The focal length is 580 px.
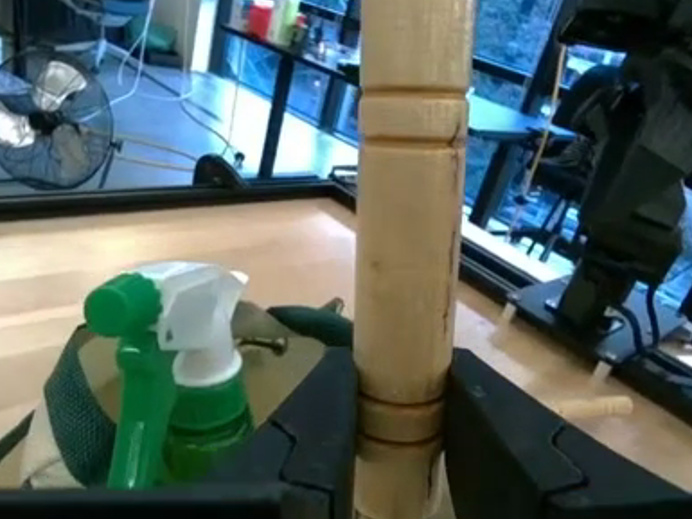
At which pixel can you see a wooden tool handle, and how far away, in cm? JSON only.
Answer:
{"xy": [407, 214], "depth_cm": 8.8}

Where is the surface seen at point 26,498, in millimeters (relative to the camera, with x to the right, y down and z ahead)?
(-20, 15, 35)

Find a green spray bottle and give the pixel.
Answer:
(178, 385)

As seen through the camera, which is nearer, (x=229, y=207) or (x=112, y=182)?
(x=229, y=207)

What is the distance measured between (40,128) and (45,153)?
107 millimetres

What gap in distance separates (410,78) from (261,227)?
588 millimetres

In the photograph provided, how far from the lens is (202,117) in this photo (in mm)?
3965

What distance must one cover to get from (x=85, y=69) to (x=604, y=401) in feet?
8.48

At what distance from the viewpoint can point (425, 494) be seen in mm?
99

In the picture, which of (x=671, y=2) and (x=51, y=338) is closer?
(x=671, y=2)

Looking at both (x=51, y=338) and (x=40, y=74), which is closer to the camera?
(x=51, y=338)

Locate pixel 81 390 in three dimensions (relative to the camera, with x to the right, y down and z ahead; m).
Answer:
(-0.069, 0.034, 0.150)

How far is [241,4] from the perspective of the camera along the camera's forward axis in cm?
275.2

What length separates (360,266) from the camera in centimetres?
9.3

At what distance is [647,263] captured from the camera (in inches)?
20.74

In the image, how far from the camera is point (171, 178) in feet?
9.87

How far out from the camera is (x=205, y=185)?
68.6cm

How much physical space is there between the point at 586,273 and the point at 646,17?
30.2cm

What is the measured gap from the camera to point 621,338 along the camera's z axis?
1.889 ft
